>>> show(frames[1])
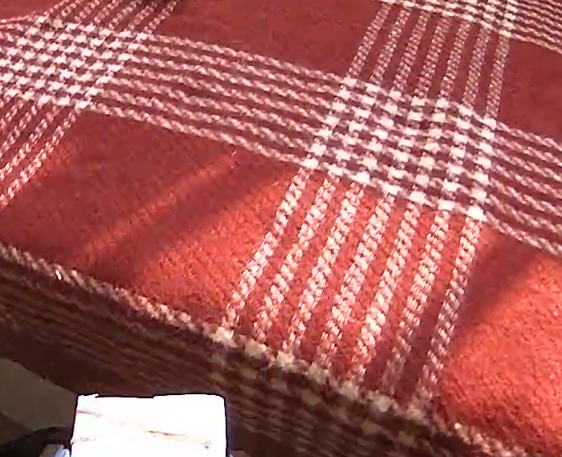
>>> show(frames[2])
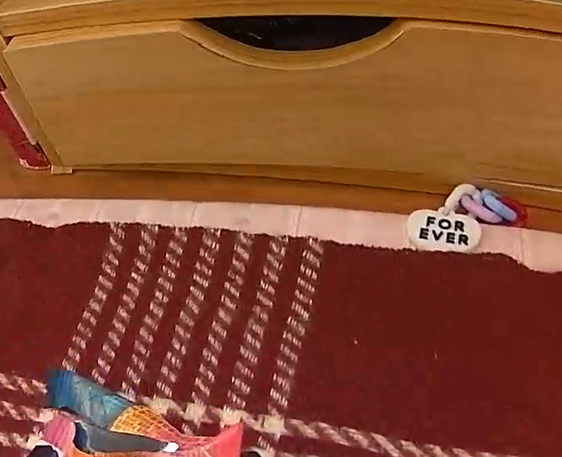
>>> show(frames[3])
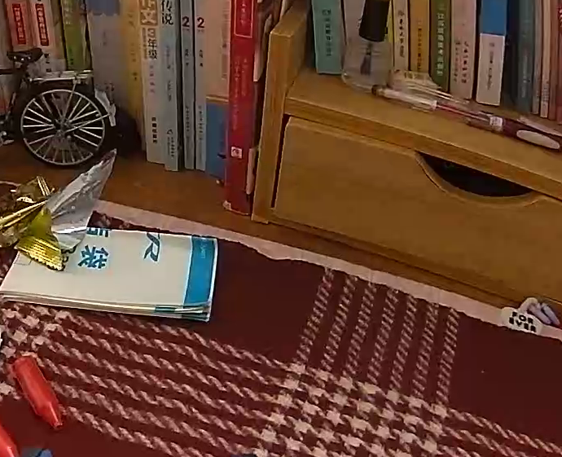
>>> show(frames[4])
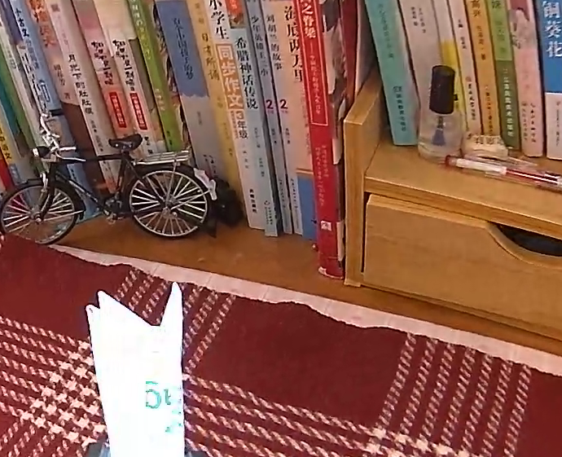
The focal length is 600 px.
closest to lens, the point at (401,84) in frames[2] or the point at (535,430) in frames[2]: The point at (535,430) in frames[2]
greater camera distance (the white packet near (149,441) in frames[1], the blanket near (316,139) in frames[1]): The blanket
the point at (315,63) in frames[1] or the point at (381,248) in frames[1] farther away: The point at (315,63) in frames[1]
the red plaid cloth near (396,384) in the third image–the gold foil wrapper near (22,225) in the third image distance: 232 millimeters
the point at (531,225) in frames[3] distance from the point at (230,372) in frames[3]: 200 millimeters
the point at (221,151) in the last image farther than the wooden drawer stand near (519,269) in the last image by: 110 millimeters
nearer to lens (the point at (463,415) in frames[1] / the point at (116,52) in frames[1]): The point at (463,415) in frames[1]
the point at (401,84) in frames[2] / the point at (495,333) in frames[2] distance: 91 millimeters
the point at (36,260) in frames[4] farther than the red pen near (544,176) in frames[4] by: 103 millimeters
